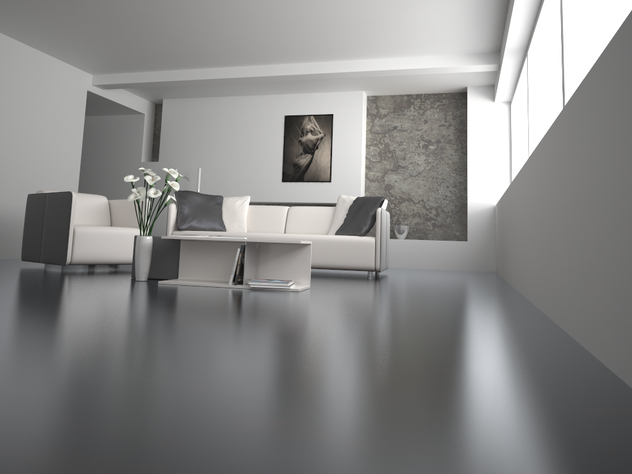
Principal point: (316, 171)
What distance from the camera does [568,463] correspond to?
0.80 m

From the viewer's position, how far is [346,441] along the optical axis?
0.86 m

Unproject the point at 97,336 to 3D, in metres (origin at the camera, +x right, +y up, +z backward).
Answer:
(-0.68, -0.51, -1.68)

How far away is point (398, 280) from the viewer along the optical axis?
480cm

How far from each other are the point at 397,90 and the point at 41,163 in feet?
15.7

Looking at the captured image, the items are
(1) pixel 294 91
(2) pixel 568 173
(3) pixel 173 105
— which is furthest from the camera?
(3) pixel 173 105

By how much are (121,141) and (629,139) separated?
8.51 meters

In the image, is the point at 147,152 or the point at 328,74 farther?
the point at 147,152

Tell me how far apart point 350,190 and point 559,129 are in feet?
18.1

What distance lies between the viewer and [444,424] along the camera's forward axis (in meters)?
0.96

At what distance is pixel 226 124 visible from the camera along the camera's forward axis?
27.4ft

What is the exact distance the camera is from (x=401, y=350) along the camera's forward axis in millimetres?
1624

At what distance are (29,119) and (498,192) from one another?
5.93 meters

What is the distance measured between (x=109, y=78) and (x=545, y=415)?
7413 millimetres

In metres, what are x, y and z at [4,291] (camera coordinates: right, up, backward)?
(-1.62, -0.62, -2.83)

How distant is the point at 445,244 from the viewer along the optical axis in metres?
7.27

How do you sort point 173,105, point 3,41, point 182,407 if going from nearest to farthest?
point 182,407 → point 3,41 → point 173,105

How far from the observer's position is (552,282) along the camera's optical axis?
2419 millimetres

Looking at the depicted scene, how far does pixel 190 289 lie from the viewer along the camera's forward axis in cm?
328

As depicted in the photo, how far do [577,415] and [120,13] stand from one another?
5403 mm

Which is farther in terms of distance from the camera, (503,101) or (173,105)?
(173,105)

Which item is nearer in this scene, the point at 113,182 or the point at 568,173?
the point at 568,173

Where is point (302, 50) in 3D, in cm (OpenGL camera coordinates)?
(-16, 140, -629)
